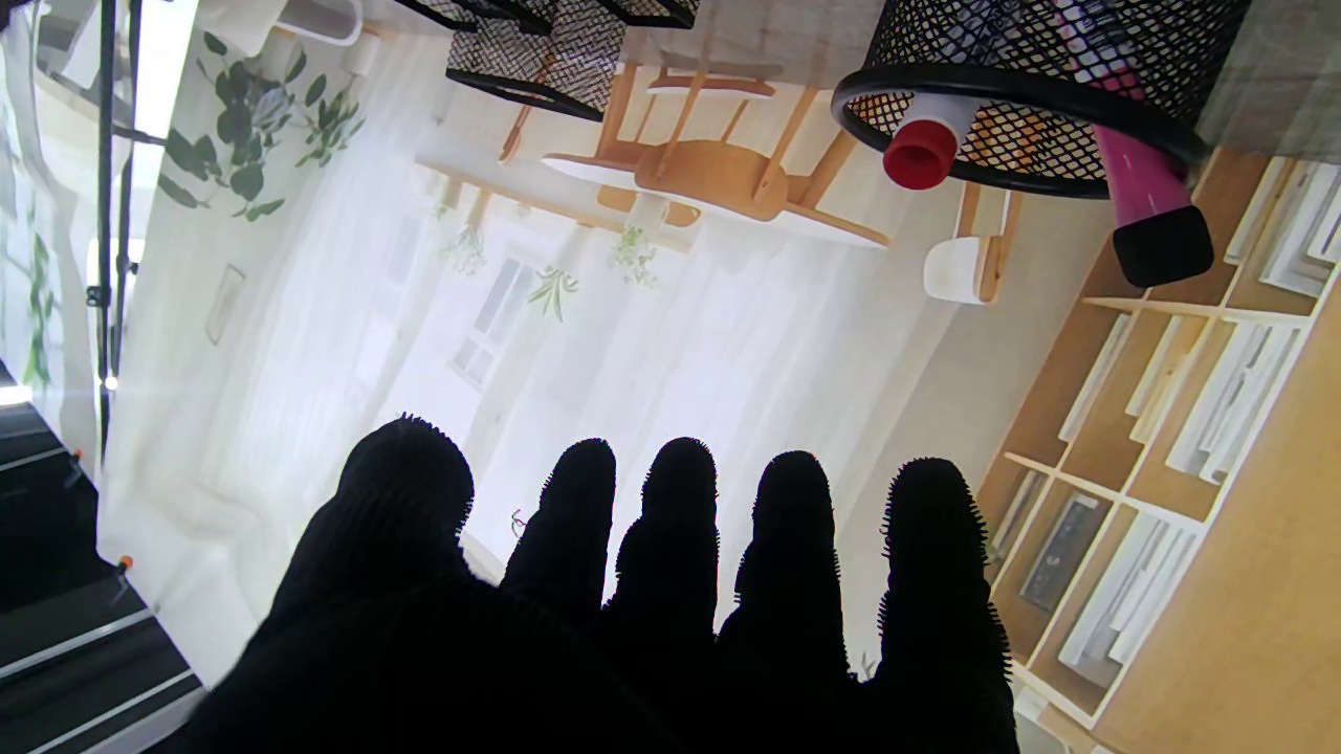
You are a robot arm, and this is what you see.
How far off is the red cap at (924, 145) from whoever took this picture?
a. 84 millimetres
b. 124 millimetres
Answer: b
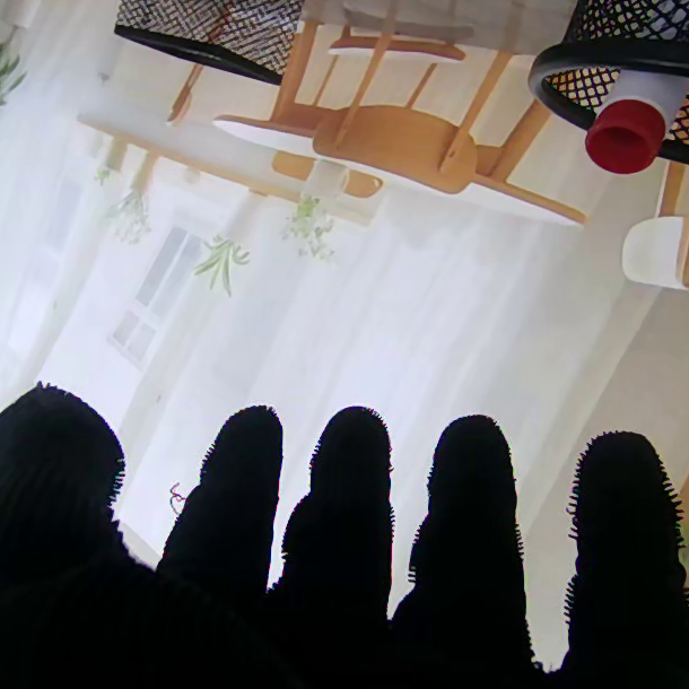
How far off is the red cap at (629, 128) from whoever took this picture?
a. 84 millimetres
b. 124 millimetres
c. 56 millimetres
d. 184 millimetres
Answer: b
